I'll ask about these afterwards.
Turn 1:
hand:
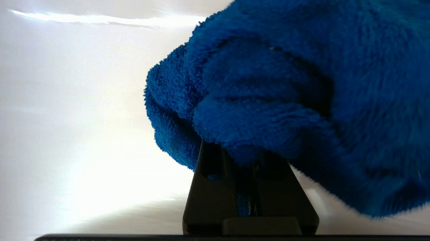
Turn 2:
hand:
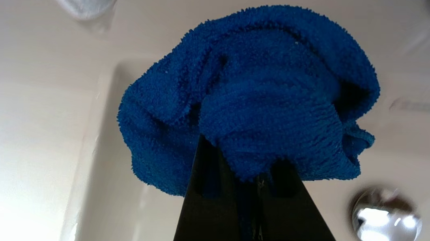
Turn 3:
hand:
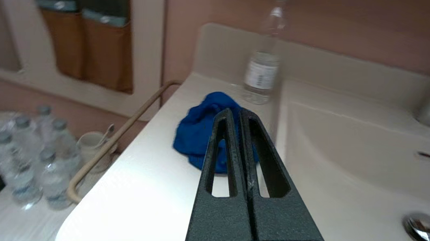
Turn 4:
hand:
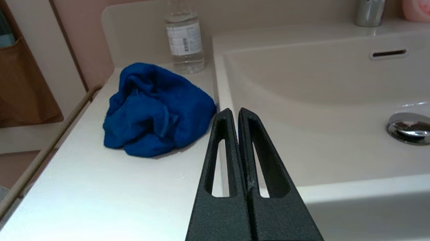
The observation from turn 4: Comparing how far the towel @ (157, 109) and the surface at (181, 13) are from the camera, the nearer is the towel @ (157, 109).
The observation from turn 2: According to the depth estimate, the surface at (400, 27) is 263 millimeters from the camera.
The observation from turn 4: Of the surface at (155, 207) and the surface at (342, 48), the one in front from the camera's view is the surface at (155, 207).
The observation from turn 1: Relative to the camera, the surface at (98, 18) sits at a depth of 190 millimeters.
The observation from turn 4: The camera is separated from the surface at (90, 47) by 602 millimeters.
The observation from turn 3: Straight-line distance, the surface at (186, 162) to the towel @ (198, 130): 56 millimeters.
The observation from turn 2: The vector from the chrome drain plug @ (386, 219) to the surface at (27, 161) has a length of 438 millimeters.
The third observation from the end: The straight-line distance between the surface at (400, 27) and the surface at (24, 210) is 462 millimeters.
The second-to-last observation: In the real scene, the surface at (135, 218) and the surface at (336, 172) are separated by 412 millimeters, point to point.
